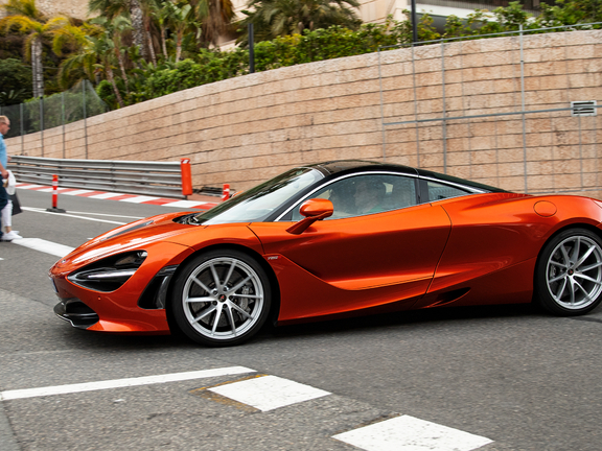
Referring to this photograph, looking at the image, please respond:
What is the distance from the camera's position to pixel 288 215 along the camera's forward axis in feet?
15.3

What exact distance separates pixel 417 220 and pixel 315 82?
12461 millimetres

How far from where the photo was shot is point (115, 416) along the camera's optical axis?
3135mm

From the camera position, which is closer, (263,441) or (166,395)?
(263,441)

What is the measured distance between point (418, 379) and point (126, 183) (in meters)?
17.1

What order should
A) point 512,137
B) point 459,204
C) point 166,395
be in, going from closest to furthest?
point 166,395, point 459,204, point 512,137

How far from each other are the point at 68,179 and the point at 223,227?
18.9 m

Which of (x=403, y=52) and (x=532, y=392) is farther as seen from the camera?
(x=403, y=52)

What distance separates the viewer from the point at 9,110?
101ft

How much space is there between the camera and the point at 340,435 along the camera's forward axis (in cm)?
289

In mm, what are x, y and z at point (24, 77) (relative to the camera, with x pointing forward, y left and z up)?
(43231, 17570, 9400)

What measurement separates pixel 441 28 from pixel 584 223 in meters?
12.2

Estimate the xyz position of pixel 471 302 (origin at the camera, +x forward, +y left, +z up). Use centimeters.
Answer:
(500, -124, -56)

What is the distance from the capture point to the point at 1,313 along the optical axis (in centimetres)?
535

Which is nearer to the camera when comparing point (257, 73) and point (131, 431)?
point (131, 431)

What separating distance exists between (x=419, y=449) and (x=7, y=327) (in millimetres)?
3388

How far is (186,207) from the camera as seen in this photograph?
50.2 ft

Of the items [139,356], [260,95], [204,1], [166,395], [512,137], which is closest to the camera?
[166,395]

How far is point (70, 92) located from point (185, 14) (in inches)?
240

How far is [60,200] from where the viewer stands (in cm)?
1669

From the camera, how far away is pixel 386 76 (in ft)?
51.5

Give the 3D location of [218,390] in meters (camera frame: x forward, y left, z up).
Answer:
(3.48, 0.42, -0.84)

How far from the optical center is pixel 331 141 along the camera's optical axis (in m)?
16.5
